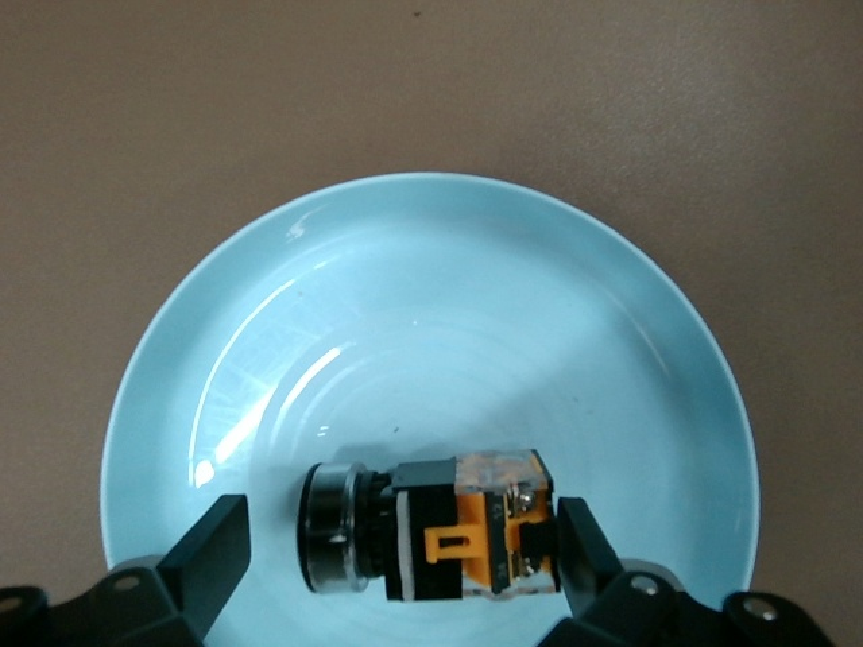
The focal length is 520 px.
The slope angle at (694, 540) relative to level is 30 degrees.
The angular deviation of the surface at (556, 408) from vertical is 87 degrees.
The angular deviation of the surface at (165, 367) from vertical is 49 degrees.
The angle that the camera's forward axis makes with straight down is 2 degrees.
